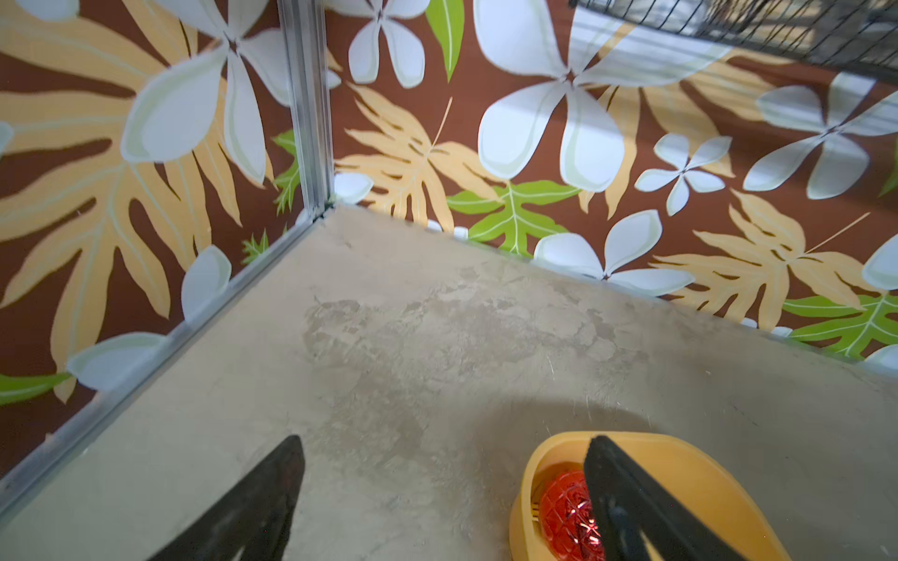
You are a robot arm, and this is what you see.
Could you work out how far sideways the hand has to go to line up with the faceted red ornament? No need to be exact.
8 cm right
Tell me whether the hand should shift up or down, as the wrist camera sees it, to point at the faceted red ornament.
down
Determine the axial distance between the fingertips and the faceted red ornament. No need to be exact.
4 cm
